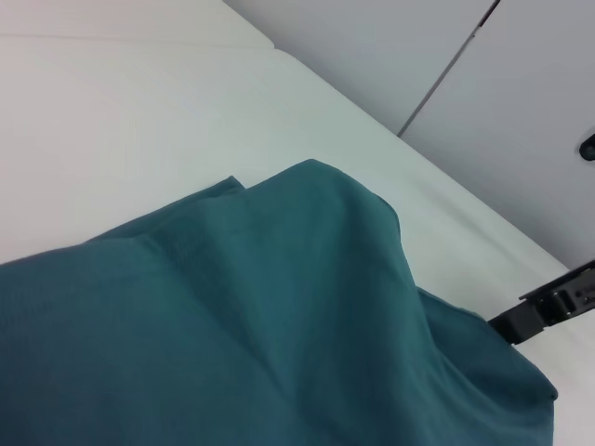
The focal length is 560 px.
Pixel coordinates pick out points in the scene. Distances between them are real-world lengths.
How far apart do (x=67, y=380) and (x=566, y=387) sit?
37.1 cm

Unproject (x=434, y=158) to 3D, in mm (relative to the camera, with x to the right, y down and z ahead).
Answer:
(190, -91, 756)

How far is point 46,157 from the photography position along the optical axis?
32.1 cm

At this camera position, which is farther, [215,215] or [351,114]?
[351,114]

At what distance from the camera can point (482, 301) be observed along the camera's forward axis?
47.8cm

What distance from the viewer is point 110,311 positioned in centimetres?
25.0

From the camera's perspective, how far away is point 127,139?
0.381 m

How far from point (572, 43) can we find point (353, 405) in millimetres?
549

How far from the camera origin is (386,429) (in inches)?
11.04

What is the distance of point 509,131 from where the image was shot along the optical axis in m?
0.704

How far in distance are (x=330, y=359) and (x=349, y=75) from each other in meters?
0.551

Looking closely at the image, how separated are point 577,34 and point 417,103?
195 millimetres

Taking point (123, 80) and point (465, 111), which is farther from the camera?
point (465, 111)

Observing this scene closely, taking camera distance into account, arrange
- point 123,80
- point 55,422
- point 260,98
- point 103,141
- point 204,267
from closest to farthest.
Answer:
1. point 55,422
2. point 204,267
3. point 103,141
4. point 123,80
5. point 260,98

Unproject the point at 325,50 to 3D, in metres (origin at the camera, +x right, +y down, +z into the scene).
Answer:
(0.047, -0.242, 0.781)

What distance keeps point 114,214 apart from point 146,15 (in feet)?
1.155

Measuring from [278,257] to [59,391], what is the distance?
0.496 feet

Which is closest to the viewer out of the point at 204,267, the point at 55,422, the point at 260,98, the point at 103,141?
the point at 55,422

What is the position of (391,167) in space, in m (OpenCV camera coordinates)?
(0.111, -0.066, 0.629)

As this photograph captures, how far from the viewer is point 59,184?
0.309 meters

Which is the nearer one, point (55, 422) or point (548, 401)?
point (55, 422)

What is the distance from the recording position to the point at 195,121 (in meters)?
0.458

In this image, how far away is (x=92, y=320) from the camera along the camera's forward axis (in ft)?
0.793
